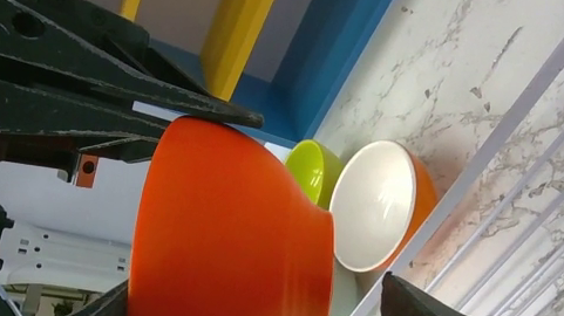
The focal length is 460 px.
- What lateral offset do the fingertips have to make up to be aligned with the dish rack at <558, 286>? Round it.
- 19 cm right.
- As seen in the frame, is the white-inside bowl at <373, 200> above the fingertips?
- Yes.
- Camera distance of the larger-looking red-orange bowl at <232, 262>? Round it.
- 13 cm.
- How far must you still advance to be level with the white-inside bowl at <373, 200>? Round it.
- 22 cm.
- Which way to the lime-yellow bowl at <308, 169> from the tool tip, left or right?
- Right.
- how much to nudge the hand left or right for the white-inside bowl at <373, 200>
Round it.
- 10 cm right.
